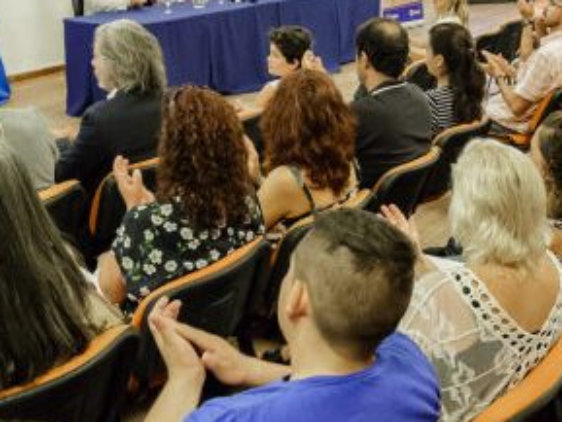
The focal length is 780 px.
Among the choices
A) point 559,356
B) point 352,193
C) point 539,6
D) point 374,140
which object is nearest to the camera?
point 559,356

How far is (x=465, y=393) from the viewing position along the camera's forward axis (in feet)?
6.01

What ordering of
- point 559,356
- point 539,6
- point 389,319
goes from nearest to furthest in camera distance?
point 389,319 < point 559,356 < point 539,6

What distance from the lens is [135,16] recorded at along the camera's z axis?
6593mm

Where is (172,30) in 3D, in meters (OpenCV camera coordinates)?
(-0.87, -1.48, 6.52)

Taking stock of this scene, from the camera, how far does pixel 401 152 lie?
3338 millimetres

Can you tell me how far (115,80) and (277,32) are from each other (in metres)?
1.12

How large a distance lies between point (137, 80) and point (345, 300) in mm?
2251

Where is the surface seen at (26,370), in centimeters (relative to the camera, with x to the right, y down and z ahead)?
(-53, 33, 175)

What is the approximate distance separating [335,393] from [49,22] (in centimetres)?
754

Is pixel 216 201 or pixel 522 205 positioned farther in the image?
pixel 216 201

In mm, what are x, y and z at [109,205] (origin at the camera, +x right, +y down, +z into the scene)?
(-665, -26, 3222)

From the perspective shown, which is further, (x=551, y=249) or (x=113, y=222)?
(x=113, y=222)

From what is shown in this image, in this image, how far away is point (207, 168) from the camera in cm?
235

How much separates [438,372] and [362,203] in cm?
97

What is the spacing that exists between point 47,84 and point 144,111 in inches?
195

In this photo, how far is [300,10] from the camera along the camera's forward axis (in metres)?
7.76

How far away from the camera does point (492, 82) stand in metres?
4.97

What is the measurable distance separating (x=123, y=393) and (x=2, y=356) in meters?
0.44

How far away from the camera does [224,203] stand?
7.85 feet

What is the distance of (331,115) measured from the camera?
2644mm

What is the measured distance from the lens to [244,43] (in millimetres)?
7301
